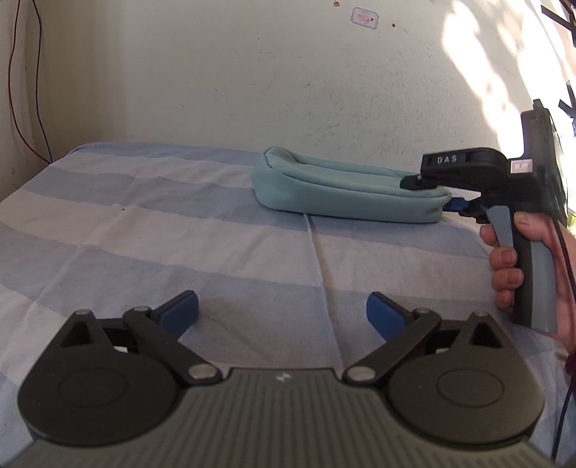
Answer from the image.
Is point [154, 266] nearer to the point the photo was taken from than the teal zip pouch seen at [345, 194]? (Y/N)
Y
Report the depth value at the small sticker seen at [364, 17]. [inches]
9.7 inches
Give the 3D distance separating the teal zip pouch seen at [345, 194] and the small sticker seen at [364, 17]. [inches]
9.6 inches
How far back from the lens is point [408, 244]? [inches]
9.1 inches
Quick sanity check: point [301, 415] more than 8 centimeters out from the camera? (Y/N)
N
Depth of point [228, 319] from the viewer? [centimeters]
14.8 centimeters
